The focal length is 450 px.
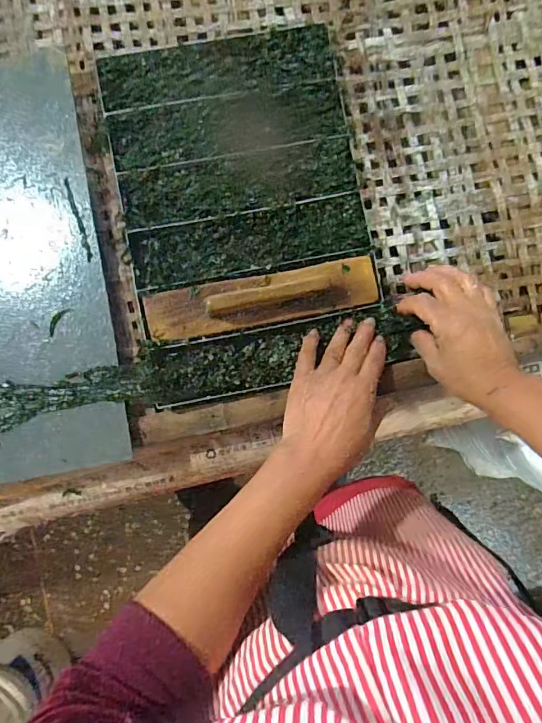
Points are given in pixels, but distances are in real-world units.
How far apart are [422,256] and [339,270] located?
103mm

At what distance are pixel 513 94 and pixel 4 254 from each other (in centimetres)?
56.4

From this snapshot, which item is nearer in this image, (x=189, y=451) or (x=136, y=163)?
(x=136, y=163)

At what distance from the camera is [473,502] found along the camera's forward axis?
4.299 ft

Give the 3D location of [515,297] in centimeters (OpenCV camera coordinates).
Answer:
(27.6, -7.3, 50.5)

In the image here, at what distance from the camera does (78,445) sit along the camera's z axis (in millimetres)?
453

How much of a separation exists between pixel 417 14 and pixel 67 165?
414 millimetres

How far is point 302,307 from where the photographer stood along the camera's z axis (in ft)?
1.468

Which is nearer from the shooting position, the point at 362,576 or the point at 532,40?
the point at 362,576

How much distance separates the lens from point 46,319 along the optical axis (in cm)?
45.0

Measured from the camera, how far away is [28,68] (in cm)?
45.1

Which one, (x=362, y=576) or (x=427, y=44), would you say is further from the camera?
(x=427, y=44)

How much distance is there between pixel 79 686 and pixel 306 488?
198 millimetres

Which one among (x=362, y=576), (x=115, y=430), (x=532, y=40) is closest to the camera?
(x=362, y=576)

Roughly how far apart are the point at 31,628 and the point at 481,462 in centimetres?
131.2

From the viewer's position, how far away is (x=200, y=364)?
0.451 metres

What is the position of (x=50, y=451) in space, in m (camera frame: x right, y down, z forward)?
(-0.223, 0.091, 0.453)

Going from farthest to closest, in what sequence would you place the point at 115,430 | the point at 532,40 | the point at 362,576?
1. the point at 532,40
2. the point at 115,430
3. the point at 362,576

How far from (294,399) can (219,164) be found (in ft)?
0.845

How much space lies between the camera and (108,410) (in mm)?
442

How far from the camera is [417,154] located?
49.1 centimetres

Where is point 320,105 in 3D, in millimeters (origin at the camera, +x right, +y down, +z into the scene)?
(52, -268, 469)

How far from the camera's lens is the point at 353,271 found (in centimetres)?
45.5
